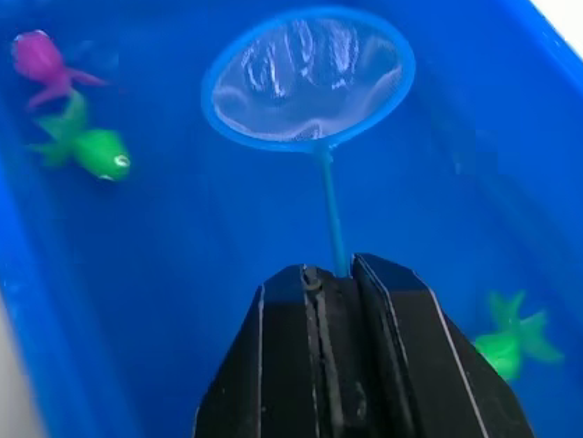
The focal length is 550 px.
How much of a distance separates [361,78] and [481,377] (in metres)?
0.14

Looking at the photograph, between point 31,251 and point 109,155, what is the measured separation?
73mm

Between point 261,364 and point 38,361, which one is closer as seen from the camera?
point 261,364

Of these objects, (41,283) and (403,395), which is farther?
(41,283)

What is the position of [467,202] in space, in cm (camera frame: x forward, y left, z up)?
(21.4, -6.9, 0.6)

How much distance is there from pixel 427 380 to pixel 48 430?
83 millimetres

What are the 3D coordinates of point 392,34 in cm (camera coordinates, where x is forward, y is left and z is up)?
(18.2, -3.4, 6.1)

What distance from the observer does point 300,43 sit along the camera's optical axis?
186mm

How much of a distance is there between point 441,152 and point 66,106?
14.8cm

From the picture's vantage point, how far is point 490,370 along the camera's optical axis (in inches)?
2.50

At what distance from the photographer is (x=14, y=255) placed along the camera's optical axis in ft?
0.41

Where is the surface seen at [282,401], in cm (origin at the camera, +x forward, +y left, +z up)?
(5.8, 0.1, -2.0)

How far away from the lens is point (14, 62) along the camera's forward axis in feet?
0.70

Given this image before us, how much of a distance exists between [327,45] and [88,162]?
0.09 m

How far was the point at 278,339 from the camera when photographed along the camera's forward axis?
0.07 m

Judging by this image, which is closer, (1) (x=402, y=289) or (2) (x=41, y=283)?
(1) (x=402, y=289)

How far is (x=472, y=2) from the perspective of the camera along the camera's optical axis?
0.20 meters

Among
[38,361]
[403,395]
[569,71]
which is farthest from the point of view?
[569,71]

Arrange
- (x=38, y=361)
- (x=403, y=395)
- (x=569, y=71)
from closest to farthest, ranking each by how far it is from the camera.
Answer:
(x=403, y=395) → (x=38, y=361) → (x=569, y=71)

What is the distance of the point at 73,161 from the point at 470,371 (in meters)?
0.18

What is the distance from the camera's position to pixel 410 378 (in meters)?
0.06

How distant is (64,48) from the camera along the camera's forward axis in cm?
22.4

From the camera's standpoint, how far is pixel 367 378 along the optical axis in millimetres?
66
